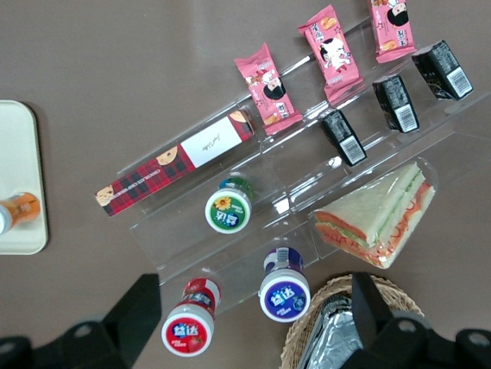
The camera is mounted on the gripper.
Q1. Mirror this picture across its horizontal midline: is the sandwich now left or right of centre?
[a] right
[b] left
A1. [a] right

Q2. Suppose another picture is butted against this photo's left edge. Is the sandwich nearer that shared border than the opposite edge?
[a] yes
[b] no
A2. [b] no

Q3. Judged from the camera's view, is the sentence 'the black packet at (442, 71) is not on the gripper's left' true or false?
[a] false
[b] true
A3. [b] true

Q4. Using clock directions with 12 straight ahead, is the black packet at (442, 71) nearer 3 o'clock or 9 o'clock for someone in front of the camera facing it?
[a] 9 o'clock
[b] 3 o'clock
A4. [a] 9 o'clock

